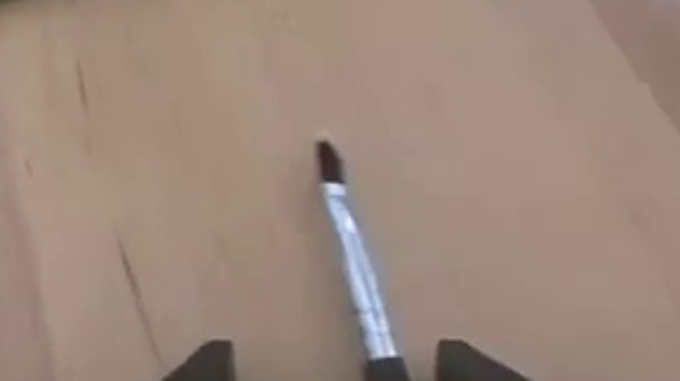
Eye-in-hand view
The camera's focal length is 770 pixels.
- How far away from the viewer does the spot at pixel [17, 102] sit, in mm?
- Seen from the camera, the spot at pixel [17, 102] lies at a depth of 106 mm.
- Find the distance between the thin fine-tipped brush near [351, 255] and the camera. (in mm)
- Along the camera's viewing axis, the thin fine-tipped brush near [351, 255] is 98 mm out.
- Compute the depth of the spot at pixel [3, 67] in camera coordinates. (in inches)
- The spot at pixel [3, 67] lies at roughly 4.2 in from the camera.
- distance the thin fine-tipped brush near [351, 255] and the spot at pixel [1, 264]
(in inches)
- Between the thin fine-tipped brush near [351, 255] and the spot at pixel [1, 264], the distance is 1.8 in.
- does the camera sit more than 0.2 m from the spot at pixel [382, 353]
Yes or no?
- no
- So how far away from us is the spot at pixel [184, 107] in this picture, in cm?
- From the lens, the spot at pixel [184, 107] is about 10.8 cm away.
